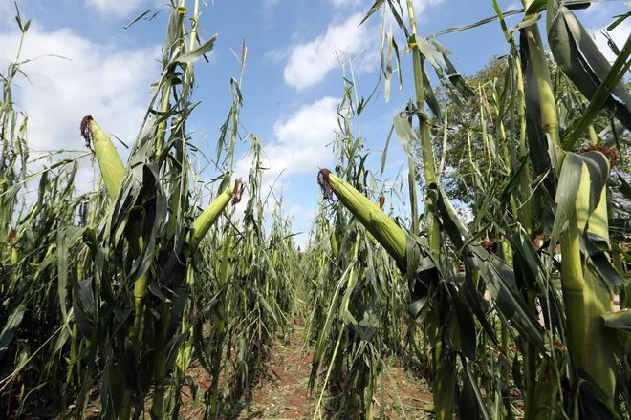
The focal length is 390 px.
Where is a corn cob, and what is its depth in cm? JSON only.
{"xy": [366, 215], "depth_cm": 65.5}
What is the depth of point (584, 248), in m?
0.440
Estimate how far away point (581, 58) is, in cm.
45.8
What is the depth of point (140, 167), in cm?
71.0
